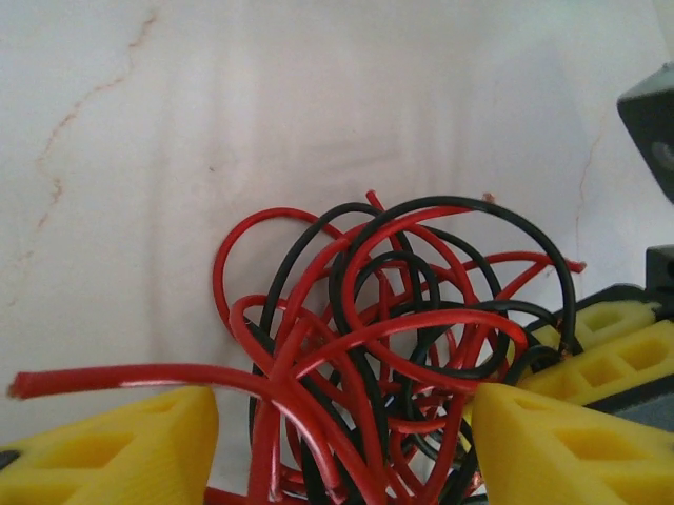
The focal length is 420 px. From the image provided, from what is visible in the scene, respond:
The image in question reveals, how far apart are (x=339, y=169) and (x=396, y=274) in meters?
0.047

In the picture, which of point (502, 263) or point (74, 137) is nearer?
point (74, 137)

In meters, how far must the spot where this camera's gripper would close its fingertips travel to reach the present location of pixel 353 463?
0.012

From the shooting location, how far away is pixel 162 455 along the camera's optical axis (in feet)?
0.223

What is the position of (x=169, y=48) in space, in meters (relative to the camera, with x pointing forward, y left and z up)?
(0.134, 0.055, 0.066)

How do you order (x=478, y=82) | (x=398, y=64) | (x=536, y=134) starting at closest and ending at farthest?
(x=398, y=64) → (x=478, y=82) → (x=536, y=134)

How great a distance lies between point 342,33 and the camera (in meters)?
0.177

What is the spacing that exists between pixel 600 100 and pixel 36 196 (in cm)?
36.1

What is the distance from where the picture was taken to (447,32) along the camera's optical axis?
218 millimetres

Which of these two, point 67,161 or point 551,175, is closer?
point 67,161

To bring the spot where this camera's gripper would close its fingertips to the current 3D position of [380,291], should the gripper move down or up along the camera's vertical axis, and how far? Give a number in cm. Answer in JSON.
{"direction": "up", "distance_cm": 2.1}

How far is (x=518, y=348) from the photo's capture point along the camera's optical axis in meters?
0.125

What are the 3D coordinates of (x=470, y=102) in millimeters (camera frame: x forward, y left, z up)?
(220, -71, 80)

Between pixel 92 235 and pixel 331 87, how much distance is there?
106 millimetres

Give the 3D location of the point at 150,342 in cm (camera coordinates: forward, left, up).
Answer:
(11.7, 5.3, -2.6)

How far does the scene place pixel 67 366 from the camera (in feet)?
0.347

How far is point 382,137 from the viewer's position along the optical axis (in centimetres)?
18.0

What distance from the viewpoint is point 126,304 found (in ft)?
0.379

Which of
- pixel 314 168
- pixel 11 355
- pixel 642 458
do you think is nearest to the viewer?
pixel 642 458

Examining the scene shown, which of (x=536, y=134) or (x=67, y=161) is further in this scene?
(x=536, y=134)

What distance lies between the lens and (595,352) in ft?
0.372

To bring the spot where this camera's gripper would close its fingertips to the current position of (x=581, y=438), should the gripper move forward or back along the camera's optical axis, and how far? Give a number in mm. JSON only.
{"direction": "back", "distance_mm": 22}

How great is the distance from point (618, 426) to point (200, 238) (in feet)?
0.374

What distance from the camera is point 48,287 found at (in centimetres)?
10.6

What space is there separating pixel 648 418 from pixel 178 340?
4.76 inches

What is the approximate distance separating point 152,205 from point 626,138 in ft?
1.178

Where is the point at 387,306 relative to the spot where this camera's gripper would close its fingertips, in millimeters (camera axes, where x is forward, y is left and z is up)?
(49, -15, 16)
